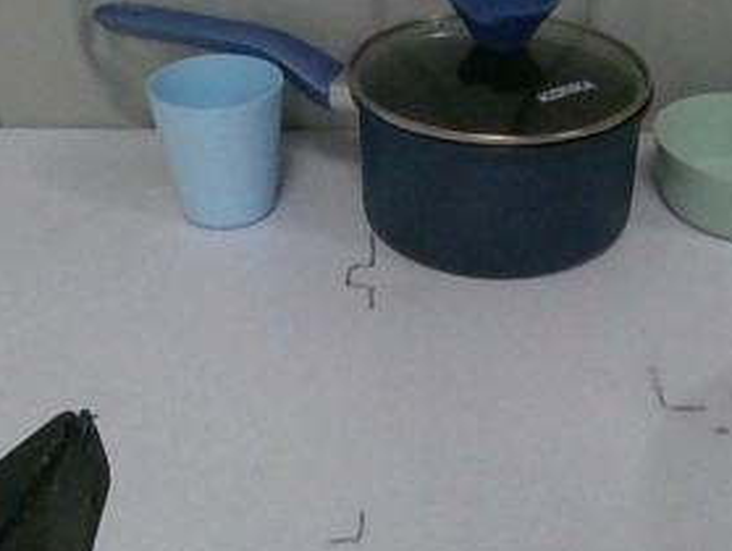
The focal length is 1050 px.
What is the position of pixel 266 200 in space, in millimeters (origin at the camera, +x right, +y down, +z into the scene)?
(-59, -45, 624)

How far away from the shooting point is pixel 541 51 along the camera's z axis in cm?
58.3

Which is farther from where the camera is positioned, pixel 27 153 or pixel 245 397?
pixel 27 153

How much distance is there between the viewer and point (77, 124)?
27.93 inches

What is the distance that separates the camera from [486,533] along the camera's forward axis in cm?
42.7

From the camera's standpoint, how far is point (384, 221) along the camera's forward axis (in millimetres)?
591

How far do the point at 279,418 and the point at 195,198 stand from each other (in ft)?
0.564

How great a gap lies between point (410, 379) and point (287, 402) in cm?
6.0

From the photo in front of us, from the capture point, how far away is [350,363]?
518mm

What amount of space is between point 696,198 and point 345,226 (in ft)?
0.670

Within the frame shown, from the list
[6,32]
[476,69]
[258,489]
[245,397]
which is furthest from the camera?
[6,32]

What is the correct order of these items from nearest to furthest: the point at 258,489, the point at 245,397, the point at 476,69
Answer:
1. the point at 258,489
2. the point at 245,397
3. the point at 476,69

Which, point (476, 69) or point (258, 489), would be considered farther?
point (476, 69)

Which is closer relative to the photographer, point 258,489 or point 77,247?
point 258,489

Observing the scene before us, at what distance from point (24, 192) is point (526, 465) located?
367mm

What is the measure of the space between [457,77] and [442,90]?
1.5 cm

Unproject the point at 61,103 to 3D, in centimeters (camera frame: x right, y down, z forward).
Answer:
(-20.1, -11.4, 69.7)

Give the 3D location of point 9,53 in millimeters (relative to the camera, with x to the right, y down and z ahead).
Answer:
(-228, -142, 671)

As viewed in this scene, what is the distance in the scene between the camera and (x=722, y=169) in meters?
0.654

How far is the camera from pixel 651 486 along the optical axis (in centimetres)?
44.4

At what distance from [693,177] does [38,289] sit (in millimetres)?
369

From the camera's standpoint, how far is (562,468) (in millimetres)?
454

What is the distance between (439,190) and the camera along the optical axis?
1.786 feet
